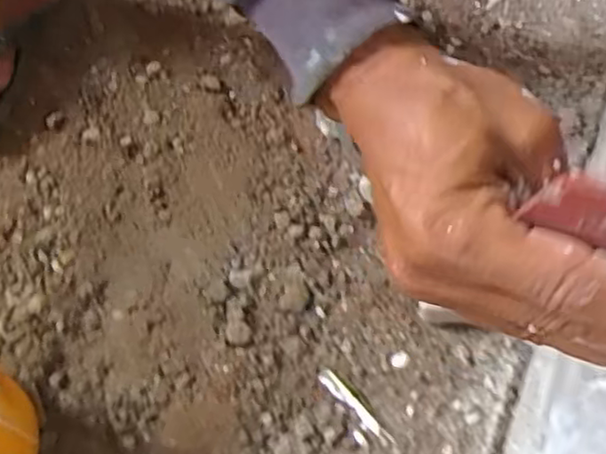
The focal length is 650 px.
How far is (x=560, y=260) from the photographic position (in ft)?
0.71

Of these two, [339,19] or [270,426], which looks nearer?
[339,19]

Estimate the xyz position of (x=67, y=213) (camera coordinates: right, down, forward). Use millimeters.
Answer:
(-253, -14, 678)

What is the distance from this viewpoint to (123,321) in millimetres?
643

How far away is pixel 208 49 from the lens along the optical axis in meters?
0.78

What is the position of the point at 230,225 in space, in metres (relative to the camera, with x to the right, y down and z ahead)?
(-0.078, -0.002, 0.693)

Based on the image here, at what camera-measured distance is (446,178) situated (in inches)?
9.18

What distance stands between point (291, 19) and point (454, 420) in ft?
1.49

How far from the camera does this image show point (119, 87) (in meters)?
0.74

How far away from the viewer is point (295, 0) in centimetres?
27.8

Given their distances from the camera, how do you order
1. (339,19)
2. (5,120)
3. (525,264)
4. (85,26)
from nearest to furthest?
(525,264), (339,19), (5,120), (85,26)

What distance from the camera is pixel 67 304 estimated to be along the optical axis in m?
0.64

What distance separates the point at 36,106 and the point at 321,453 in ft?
1.56

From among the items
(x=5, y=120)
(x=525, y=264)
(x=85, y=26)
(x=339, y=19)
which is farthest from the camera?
(x=85, y=26)

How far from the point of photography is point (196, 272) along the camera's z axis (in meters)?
0.67

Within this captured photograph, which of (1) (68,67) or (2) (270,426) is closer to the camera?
(2) (270,426)

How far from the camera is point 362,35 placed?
26.9 centimetres

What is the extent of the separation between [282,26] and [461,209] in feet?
0.39

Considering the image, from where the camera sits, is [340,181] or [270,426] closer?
[270,426]

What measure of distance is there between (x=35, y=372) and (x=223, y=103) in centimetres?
36.1

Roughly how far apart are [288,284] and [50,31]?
41.0cm

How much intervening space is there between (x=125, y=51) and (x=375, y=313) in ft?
1.39

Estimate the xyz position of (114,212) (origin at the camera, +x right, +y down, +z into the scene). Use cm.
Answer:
(-20.2, -1.5, 68.3)
